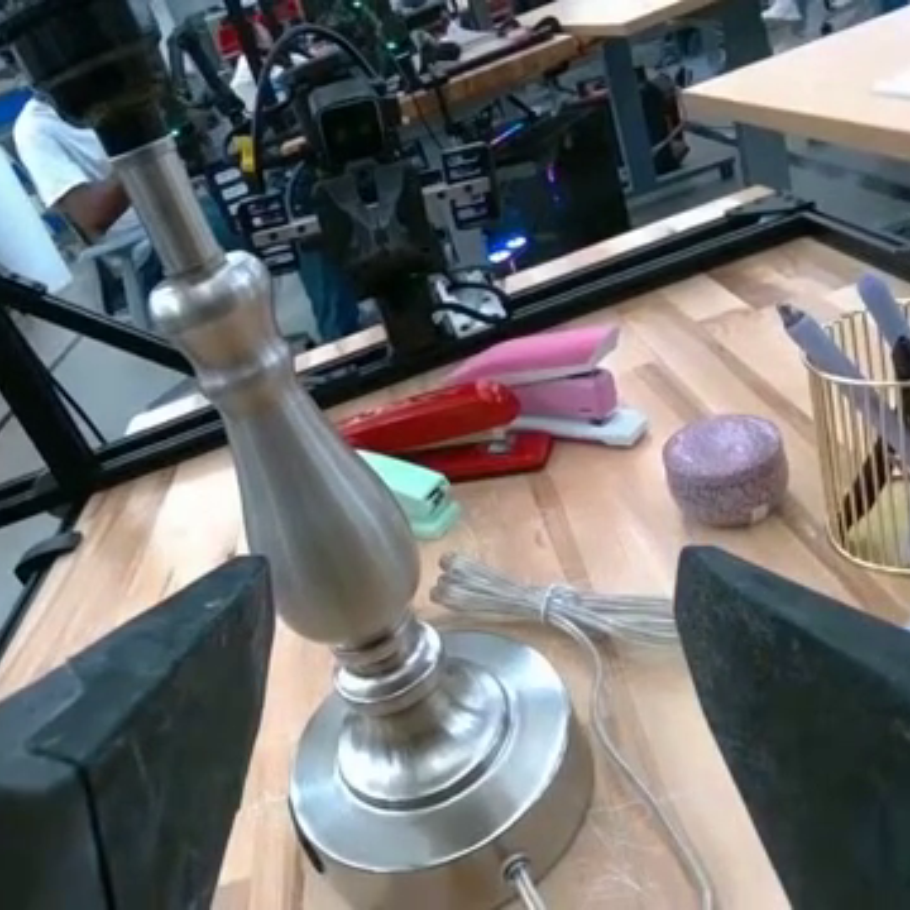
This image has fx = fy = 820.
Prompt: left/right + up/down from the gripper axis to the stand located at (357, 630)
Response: left by 2.8cm and down by 10.6cm

